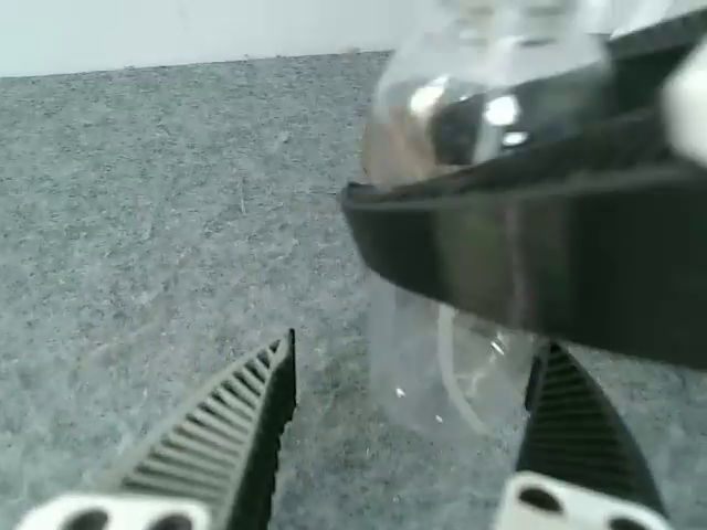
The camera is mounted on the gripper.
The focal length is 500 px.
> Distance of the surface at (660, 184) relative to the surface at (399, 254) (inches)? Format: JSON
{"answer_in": 1.6}
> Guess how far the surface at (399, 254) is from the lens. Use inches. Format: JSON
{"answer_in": 3.3}
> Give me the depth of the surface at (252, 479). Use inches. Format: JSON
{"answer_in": 3.4}
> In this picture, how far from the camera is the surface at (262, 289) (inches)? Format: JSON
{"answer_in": 10.6}
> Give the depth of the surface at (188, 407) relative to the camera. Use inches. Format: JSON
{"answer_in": 3.8}
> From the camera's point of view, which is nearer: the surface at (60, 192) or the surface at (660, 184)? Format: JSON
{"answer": "surface at (660, 184)"}
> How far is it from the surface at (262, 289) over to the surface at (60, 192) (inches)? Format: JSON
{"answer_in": 5.6}
